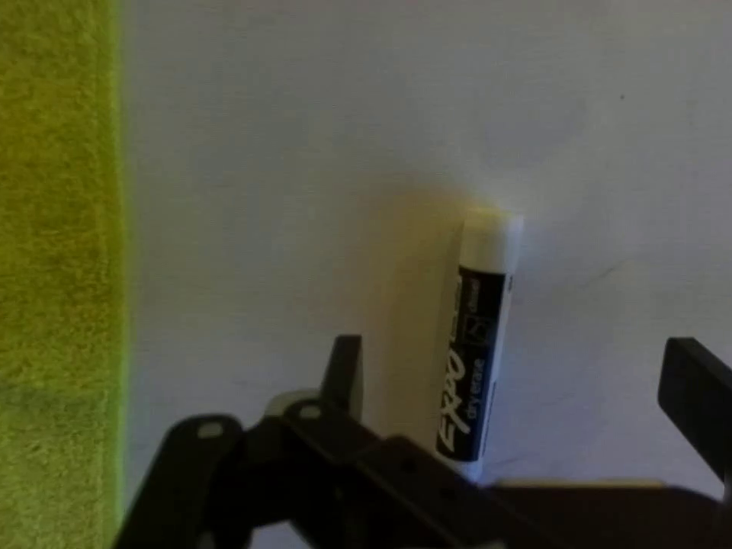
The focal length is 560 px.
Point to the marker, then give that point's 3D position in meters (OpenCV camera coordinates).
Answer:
(476,343), at (0.035, 0.022, 0.176)

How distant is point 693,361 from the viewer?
13.7cm

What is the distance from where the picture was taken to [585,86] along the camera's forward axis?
176mm

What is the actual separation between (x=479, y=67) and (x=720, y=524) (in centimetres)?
14.4

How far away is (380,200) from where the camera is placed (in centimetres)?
18.6

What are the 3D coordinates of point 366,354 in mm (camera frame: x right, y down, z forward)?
(0, 28, 199)

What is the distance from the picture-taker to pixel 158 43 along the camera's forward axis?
0.576 ft

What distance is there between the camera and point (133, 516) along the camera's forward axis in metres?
0.088

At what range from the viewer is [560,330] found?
0.641 ft

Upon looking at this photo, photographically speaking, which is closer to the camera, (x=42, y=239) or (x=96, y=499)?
(x=42, y=239)

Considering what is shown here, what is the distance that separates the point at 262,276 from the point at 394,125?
0.219 feet

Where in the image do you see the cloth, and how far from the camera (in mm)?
[13,268], 189 mm

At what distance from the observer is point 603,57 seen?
0.174 m

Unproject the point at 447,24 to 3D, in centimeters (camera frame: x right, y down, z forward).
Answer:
(2.5, -7.8, 17.3)

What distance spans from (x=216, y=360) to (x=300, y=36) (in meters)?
0.111

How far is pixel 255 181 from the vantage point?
18.5cm

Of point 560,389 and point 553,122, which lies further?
point 560,389

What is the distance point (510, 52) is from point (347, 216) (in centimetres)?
7.4
